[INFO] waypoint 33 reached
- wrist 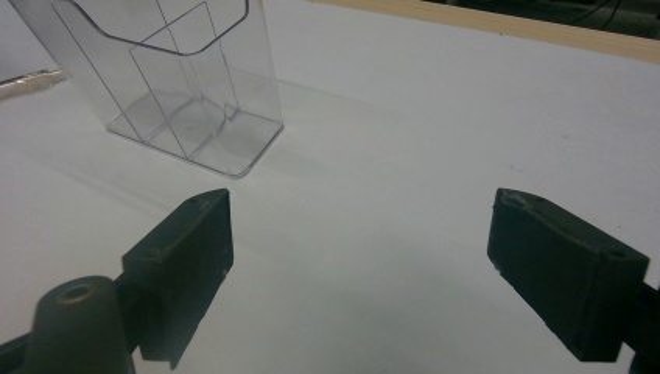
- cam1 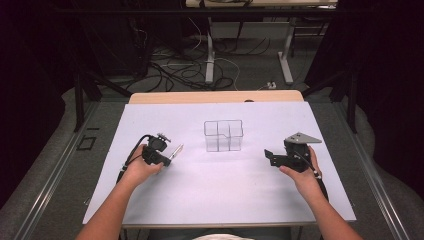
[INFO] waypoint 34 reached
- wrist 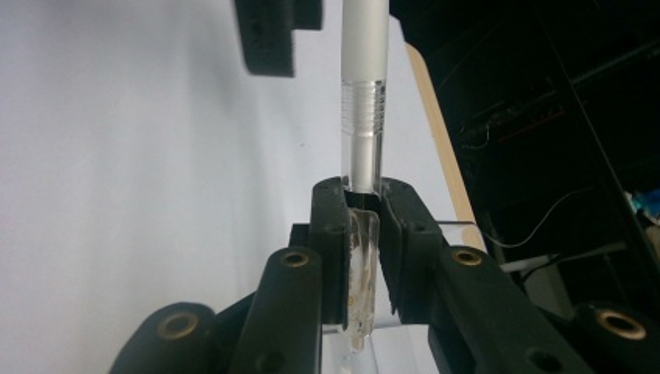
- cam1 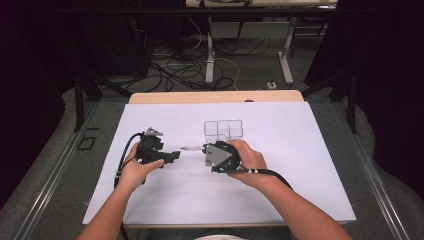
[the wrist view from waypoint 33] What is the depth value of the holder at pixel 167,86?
Approximately 17.0 centimetres
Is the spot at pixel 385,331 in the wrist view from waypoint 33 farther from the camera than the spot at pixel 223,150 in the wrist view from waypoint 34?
No
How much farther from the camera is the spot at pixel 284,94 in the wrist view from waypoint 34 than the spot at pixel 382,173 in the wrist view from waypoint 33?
6.6 centimetres
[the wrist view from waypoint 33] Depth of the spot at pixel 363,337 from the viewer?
Approximately 15.4 centimetres
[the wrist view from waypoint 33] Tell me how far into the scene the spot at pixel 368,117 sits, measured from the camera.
Approximately 24.9 centimetres
